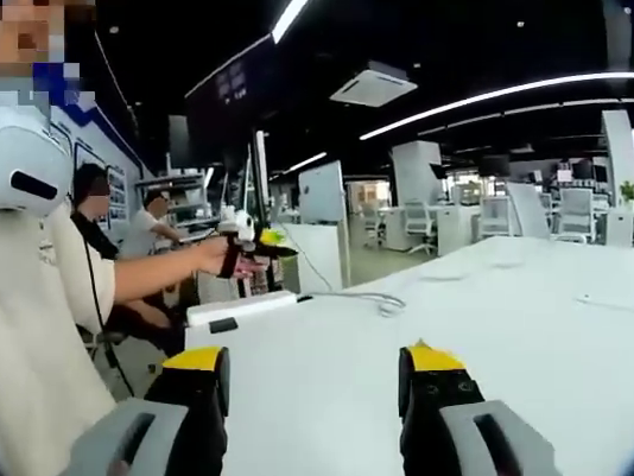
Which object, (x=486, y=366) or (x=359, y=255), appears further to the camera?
(x=359, y=255)

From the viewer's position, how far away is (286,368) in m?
0.278

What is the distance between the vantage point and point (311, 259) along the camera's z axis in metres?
2.056

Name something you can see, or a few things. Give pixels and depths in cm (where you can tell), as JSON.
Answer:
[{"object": "power strip", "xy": [241, 308], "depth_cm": 45.6}, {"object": "table", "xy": [552, 351]}]

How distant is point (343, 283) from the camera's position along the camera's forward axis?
2468 mm

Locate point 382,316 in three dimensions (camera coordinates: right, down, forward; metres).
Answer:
(0.111, 0.132, 0.398)

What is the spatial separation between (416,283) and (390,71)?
9.914 feet

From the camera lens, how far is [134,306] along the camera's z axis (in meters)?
0.832

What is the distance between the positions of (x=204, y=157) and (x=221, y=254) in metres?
0.947

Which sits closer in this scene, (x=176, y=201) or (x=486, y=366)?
(x=486, y=366)

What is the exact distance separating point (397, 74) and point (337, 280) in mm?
2626

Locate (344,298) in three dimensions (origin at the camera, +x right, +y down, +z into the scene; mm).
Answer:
(57, 124, 500)

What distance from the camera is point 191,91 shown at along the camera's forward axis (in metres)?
0.951

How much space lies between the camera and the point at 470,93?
3.009m

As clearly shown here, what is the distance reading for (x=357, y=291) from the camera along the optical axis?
1.749ft

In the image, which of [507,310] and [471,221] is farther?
[471,221]

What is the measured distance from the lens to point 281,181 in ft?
18.609

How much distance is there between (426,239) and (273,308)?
3.931 metres
